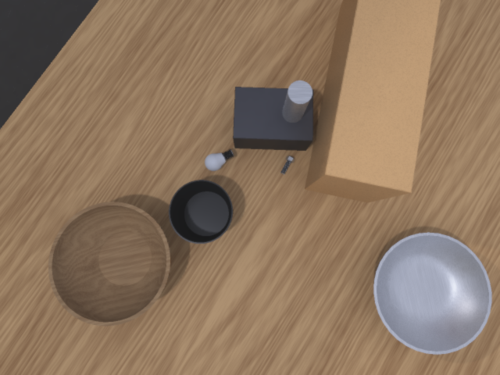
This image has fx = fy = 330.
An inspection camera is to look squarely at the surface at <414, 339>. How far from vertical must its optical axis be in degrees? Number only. 55
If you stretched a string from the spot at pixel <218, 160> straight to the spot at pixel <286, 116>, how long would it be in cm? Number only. 9.3
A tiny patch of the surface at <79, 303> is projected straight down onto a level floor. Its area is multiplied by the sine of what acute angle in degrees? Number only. 23
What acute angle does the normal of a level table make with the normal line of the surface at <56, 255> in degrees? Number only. 77
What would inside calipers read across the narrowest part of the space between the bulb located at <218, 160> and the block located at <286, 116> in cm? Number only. 0.6
